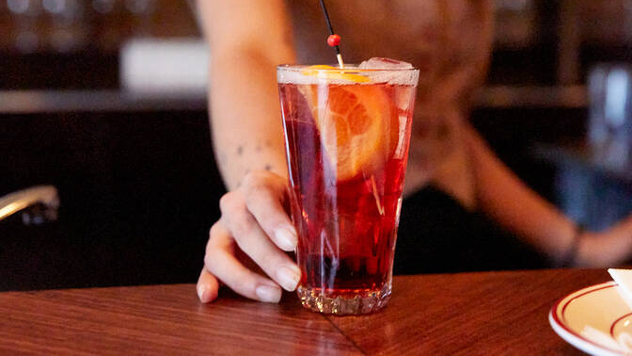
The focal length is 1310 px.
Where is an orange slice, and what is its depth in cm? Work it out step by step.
Pixel: (354, 125)
Edges: (329, 84), (379, 168)
Apparent size = √((379 - 329)² + (168 - 84)²) = 98 px
Real size ≈ 5.5 cm
Depth = focal length · real size / apparent size = 1310 · 5.5 / 98 = 73.5 cm
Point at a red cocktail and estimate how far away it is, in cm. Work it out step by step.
Pixel: (347, 179)
Edges: (345, 313), (347, 68)
Apparent size = √((347 - 345)² + (313 - 68)²) = 245 px
Real size ≈ 14.1 cm
Depth = focal length · real size / apparent size = 1310 · 14.1 / 245 = 75.4 cm
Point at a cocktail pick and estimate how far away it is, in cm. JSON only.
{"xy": [333, 36], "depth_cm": 79.0}
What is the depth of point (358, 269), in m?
0.761
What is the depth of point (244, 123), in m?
0.990
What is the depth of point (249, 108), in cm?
100.2
